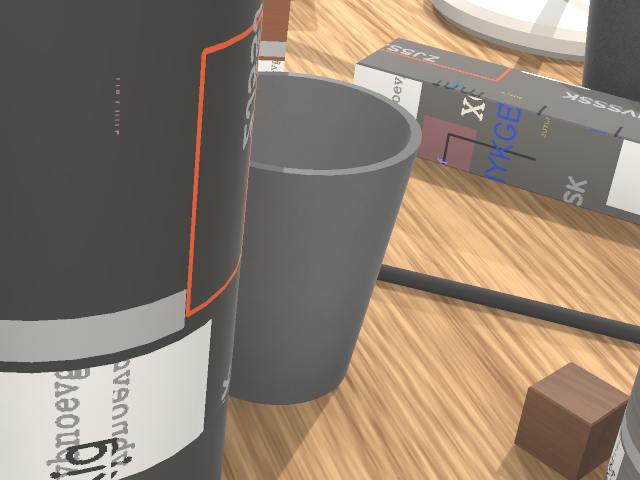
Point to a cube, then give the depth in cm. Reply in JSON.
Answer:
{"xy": [571, 421], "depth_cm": 29.4}

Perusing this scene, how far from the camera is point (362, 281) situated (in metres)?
0.301

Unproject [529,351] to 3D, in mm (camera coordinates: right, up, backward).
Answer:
(69, -37, -355)

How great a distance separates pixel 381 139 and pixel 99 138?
146 mm

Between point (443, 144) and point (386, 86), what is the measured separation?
0.036m

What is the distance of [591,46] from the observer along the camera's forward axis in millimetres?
506

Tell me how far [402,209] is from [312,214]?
163mm

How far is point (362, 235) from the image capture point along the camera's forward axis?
0.287m

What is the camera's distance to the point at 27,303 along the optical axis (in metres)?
0.196

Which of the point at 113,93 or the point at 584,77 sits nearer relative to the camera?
the point at 113,93

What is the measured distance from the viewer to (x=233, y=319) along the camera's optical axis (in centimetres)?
24.4

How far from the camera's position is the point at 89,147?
18.4cm

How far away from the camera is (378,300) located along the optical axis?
37.2cm

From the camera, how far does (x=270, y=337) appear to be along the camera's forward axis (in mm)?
300

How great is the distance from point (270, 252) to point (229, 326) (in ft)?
0.152

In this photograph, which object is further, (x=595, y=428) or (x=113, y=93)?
(x=595, y=428)

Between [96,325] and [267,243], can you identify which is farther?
[267,243]

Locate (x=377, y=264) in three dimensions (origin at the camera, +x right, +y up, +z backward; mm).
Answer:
(16, -7, -305)
